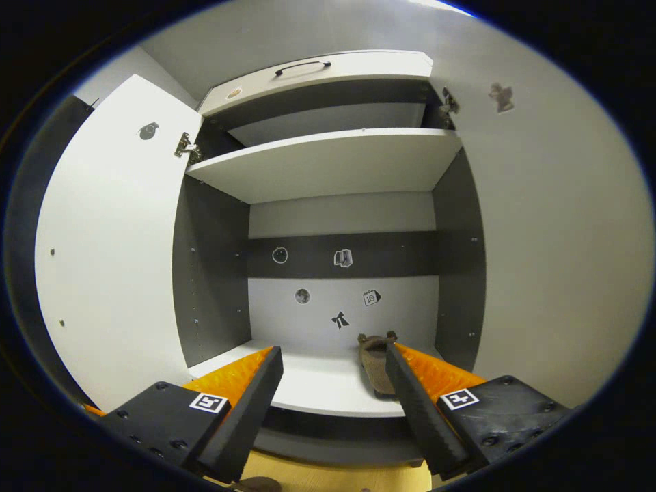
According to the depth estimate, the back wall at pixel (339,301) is fifty-one centimetres from the camera.
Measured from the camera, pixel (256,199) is fifty-seven centimetres away.
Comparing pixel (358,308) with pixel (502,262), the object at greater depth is pixel (358,308).
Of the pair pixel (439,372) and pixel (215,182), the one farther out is pixel (215,182).
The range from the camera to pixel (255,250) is fifty-seven centimetres.
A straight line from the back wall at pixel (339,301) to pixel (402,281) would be sixteen centimetres long.
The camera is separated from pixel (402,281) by forty-eight centimetres.
